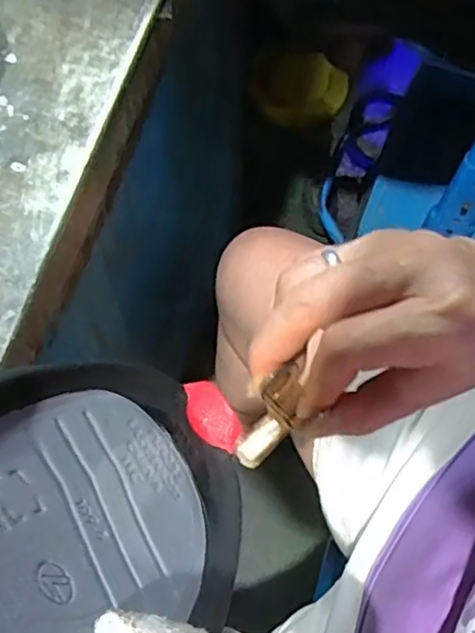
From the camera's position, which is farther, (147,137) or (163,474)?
(147,137)

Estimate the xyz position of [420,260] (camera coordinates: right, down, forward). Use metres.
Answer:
(0.064, -0.017, 0.220)

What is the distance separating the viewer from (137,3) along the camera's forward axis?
0.45 metres

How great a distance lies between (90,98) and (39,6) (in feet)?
0.27

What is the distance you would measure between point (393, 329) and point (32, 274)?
0.782 ft

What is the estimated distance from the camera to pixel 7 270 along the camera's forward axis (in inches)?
14.57

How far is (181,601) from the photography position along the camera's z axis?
198mm

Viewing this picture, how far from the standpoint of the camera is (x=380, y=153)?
1.24 meters

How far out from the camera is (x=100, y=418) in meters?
0.23

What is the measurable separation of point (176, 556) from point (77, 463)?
0.05 metres

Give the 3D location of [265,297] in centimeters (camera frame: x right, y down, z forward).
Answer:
(2.5, -1.0, 54.9)

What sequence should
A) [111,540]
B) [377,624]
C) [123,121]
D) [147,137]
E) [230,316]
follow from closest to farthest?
[111,540]
[377,624]
[123,121]
[147,137]
[230,316]

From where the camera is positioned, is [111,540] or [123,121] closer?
[111,540]

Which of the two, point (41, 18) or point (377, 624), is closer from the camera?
point (377, 624)

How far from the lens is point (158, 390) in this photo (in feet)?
0.88

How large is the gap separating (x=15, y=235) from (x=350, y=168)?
36.28 inches

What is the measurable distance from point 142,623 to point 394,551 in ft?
0.75

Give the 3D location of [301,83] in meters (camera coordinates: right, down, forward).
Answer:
(0.118, -0.414, 1.242)

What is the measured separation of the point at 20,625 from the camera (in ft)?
0.46

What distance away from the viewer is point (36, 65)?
43.1 cm

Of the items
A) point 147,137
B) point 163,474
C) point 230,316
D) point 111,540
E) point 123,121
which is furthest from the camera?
point 230,316

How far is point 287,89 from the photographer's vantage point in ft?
4.12

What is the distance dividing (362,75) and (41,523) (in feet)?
3.61
